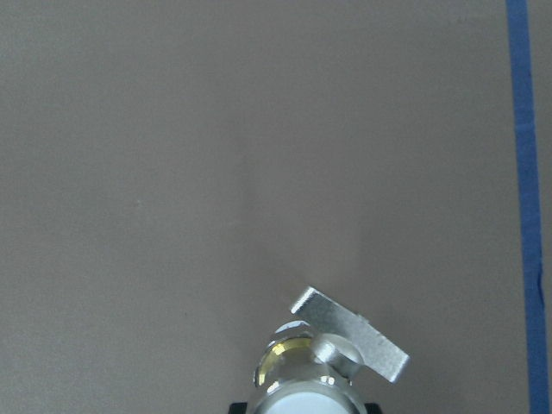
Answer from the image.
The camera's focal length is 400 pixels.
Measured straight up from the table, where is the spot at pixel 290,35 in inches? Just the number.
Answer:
0.0
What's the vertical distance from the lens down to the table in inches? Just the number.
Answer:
8.2
